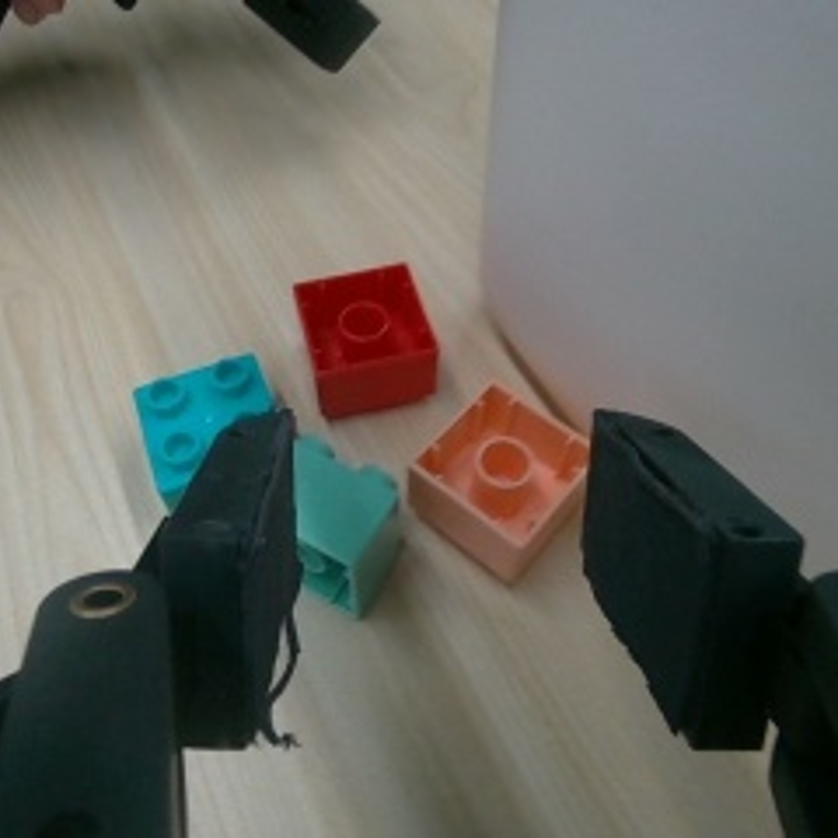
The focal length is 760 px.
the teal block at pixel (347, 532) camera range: 0.151 m
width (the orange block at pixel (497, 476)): 0.033 m
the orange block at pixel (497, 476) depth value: 0.176 m
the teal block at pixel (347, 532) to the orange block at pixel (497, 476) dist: 0.043 m
